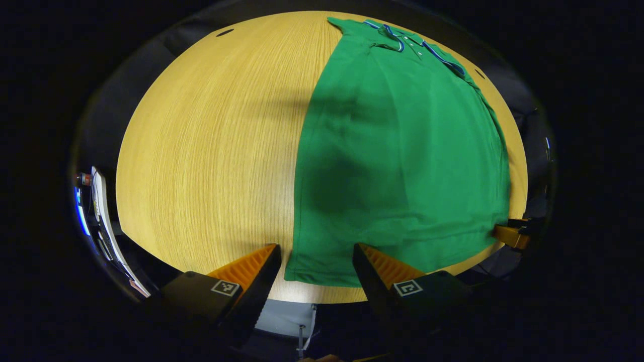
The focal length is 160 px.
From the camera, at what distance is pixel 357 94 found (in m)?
0.15

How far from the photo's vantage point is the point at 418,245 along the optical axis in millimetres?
145

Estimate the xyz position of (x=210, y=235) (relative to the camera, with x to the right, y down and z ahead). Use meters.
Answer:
(-0.130, 0.067, 0.148)

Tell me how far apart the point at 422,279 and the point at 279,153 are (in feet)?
0.54

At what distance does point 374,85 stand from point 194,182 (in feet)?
0.82

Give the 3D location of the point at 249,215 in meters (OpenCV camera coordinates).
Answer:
(-0.071, 0.035, 0.148)

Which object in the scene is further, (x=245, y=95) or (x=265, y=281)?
(x=245, y=95)

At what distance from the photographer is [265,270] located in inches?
4.10

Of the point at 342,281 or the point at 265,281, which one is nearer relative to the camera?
the point at 265,281

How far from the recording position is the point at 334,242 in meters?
0.15

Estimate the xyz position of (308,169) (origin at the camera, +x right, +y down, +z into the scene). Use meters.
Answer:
(-0.012, -0.017, 0.151)

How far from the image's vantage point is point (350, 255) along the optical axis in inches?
5.86

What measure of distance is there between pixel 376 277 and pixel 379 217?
0.07m

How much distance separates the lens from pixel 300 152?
15.1cm

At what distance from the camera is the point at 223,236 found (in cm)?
14.8

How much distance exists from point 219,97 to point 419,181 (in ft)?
0.86

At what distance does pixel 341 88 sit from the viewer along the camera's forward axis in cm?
15.1

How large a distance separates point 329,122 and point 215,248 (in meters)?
0.21

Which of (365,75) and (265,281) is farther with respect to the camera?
(365,75)

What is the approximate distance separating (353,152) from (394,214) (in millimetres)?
82

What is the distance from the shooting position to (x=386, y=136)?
0.15 meters
